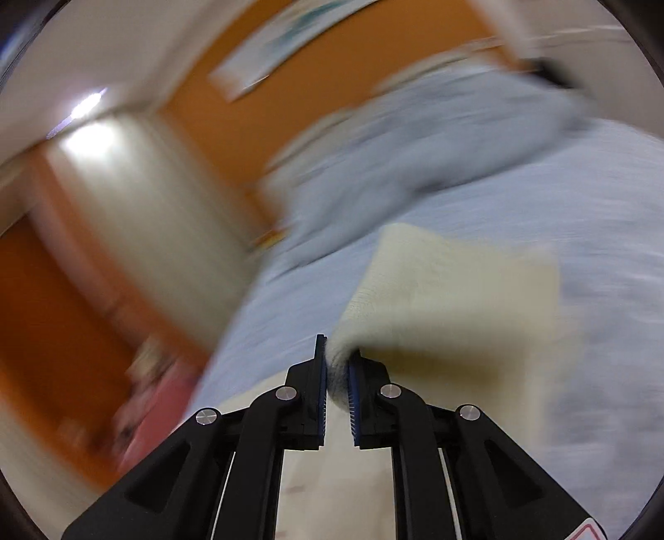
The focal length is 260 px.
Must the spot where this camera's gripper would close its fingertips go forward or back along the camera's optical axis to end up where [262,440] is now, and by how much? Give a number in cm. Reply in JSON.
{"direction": "back", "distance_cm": 7.4}

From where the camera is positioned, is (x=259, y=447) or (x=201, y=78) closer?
(x=259, y=447)

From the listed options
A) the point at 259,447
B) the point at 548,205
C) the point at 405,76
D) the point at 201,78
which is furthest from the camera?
the point at 201,78

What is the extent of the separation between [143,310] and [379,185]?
138.5 cm

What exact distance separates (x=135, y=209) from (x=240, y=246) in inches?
38.13

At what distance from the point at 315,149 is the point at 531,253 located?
1.49 meters

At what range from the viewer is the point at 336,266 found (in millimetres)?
722

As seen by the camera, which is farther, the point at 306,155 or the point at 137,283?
the point at 306,155

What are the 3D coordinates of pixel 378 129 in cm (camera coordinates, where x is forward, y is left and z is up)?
(117.8, -23.9, 78.9)

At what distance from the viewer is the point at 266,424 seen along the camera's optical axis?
2.41 inches

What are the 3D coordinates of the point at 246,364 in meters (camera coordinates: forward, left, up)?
(0.611, 0.222, -0.218)

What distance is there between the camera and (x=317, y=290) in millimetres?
684

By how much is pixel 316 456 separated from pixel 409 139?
965mm

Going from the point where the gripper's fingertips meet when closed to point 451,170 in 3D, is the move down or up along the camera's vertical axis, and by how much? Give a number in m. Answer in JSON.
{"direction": "up", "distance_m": 0.385}

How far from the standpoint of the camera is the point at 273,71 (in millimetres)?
1463

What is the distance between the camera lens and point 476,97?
0.82 metres

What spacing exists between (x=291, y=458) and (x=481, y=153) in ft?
2.98

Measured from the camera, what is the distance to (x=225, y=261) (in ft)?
6.21

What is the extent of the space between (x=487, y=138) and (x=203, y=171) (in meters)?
2.28

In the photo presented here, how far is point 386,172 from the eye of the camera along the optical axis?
2.763 feet

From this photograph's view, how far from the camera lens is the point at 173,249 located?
1.54 meters

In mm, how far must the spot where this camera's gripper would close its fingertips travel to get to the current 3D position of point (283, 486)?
305

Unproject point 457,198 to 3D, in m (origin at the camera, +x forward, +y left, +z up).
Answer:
(0.582, -0.320, 0.206)

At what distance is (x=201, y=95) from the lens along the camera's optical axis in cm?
161.7

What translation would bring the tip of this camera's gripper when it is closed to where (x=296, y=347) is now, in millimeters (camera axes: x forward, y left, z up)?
(411, 79, -109)

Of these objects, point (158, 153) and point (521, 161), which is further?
point (158, 153)

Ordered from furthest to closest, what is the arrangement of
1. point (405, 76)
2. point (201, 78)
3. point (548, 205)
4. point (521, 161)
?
point (201, 78) → point (405, 76) → point (521, 161) → point (548, 205)
